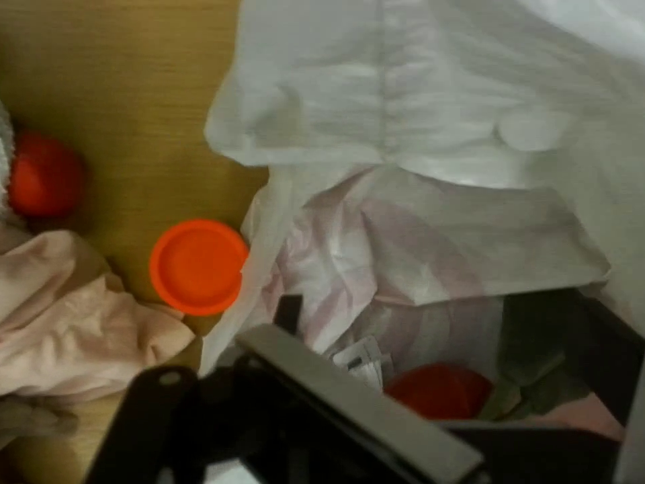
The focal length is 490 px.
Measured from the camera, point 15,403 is 27.7 cm away.
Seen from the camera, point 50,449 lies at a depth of 33.8 cm.
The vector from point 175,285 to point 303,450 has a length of 18.4 cm.
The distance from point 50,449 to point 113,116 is 22.5 cm.
